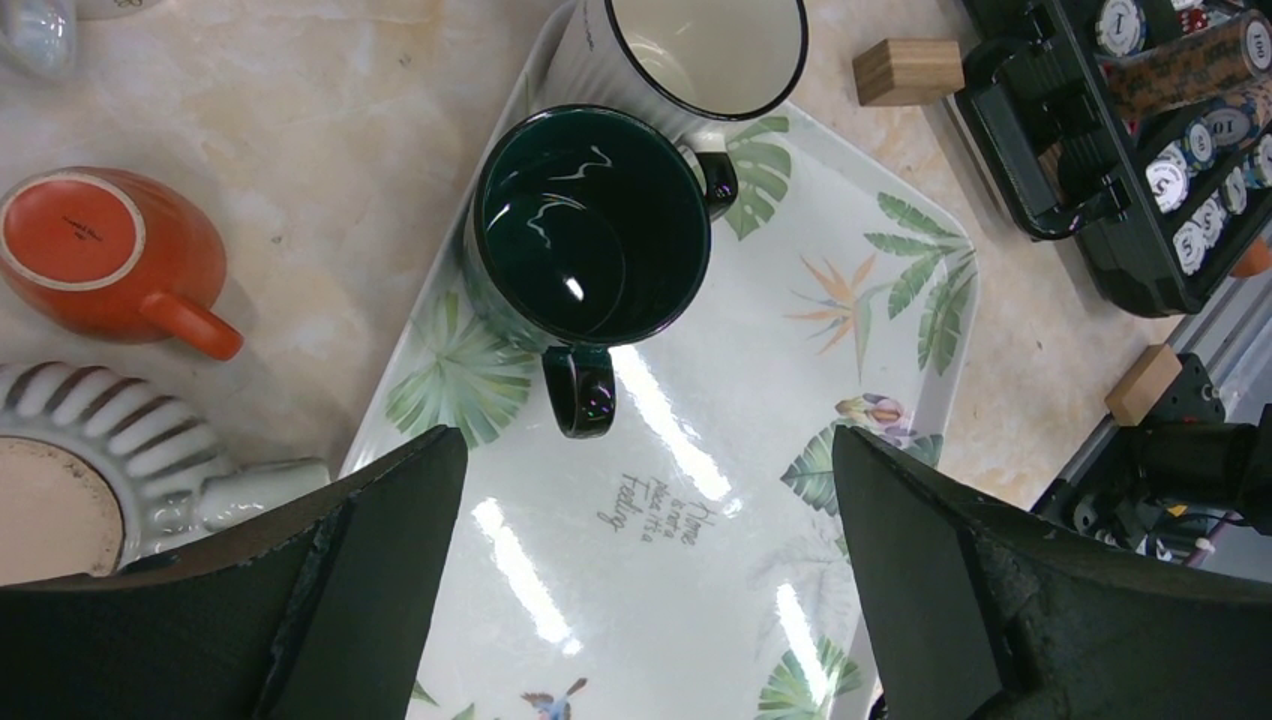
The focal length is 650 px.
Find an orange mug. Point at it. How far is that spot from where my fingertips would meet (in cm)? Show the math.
Where the fingertips would meet: at (646, 444), depth ≈ 14.9 cm
Orange mug: at (113, 251), depth ≈ 20.7 cm
Forward = object depth - fingertip depth = 20.7 - 14.9 = 5.8 cm
Right of the fingertips ≈ -17.3 cm
Down from the fingertips ≈ -5.5 cm
Distance = √(forward² + right² + down²) = √(5.8² + (-17.3)² + (-5.5)²) = 19.1 cm
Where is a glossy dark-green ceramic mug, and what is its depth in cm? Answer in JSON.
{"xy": [590, 213], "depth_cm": 31.1}
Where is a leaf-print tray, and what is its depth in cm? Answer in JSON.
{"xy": [647, 596], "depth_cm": 32.6}
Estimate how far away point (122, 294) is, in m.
0.213
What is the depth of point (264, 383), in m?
0.270
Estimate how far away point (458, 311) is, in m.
0.297
